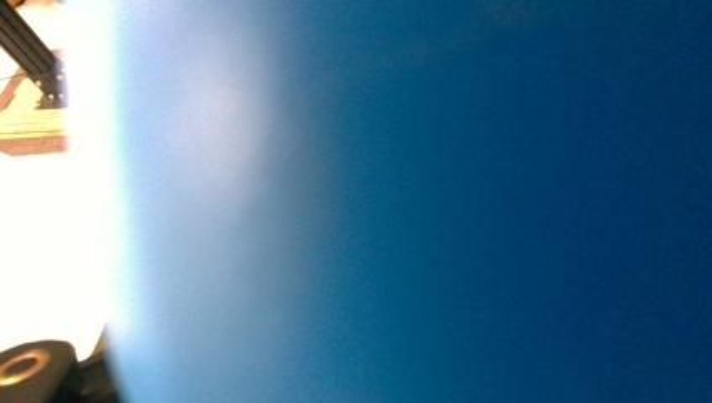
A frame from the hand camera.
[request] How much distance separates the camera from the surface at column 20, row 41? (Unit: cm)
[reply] 121.8 cm
